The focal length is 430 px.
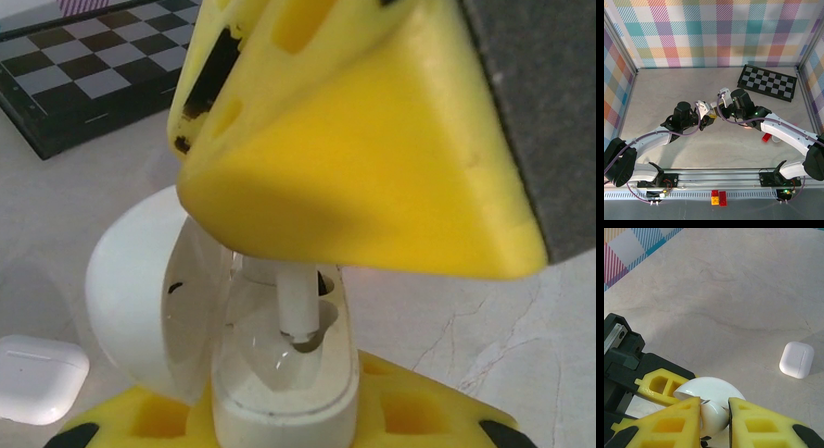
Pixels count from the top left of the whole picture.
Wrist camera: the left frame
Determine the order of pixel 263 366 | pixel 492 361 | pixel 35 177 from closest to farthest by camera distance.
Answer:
pixel 263 366
pixel 492 361
pixel 35 177

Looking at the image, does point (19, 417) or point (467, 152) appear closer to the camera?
point (467, 152)

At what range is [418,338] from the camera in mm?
283

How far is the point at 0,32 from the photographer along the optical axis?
49.0 cm

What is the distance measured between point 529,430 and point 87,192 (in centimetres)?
35.7

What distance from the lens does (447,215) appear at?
0.038m

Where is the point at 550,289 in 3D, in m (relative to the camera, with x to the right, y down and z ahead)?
(0.186, 0.048, 0.318)

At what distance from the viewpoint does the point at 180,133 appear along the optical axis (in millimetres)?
64

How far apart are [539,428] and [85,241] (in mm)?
326

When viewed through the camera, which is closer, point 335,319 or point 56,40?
point 335,319

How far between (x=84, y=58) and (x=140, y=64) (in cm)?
6.0

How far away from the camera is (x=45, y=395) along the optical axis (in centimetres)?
22.2

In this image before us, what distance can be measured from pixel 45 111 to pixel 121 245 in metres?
0.374

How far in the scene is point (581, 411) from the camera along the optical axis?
0.848 feet

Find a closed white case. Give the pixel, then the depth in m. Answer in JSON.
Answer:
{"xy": [28, 377], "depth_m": 0.226}

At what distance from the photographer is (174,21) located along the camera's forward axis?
0.491 meters

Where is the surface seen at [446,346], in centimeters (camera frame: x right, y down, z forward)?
(9.6, 7.9, 28.1)

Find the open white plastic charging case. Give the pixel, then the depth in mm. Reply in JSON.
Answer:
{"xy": [279, 388], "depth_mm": 52}

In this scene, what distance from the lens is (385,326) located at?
0.942 feet

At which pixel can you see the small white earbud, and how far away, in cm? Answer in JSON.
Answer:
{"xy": [295, 307], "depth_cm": 6.3}
